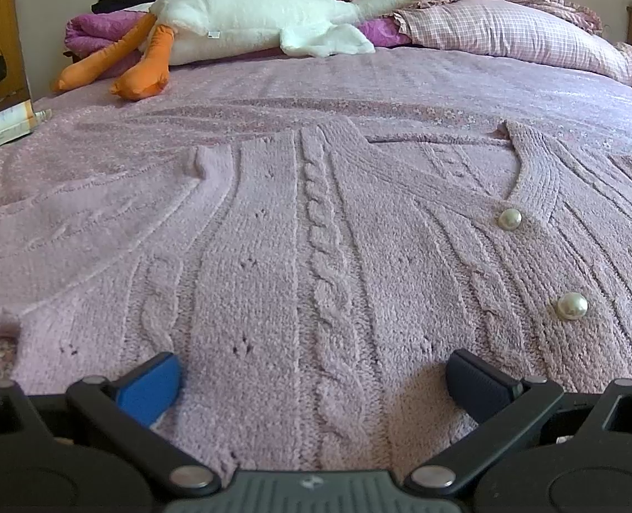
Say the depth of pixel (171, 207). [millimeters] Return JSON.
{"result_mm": 235}

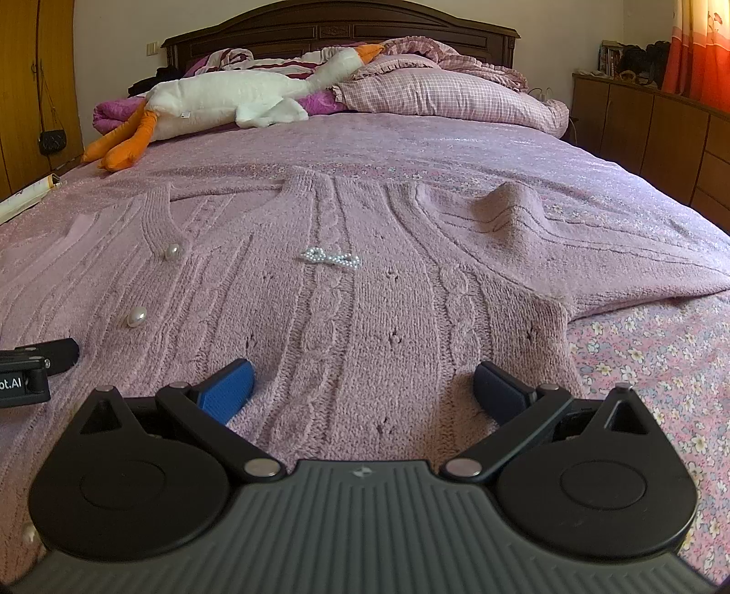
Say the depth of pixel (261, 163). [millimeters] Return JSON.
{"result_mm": 394}

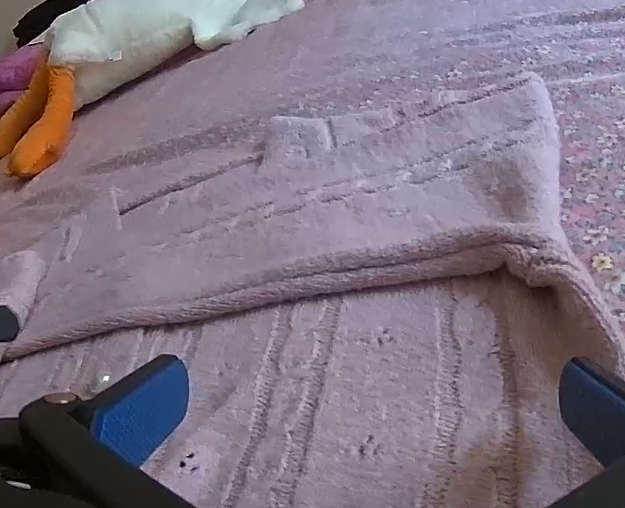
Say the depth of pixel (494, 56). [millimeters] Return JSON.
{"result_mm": 410}

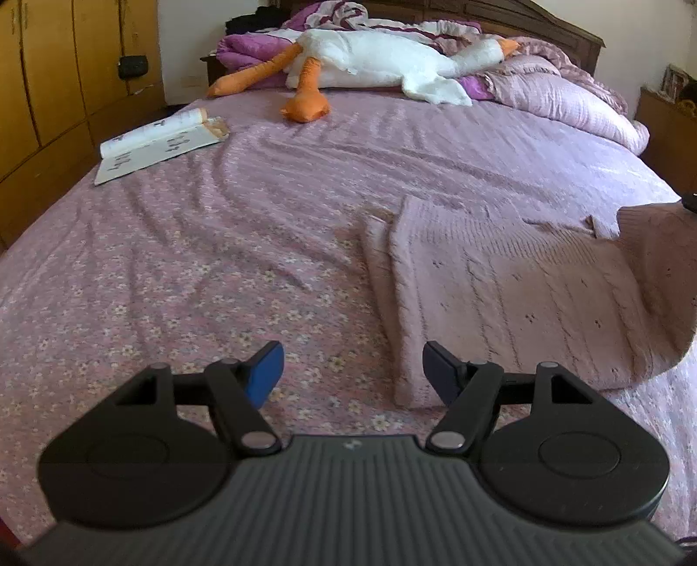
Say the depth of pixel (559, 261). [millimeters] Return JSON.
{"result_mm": 284}

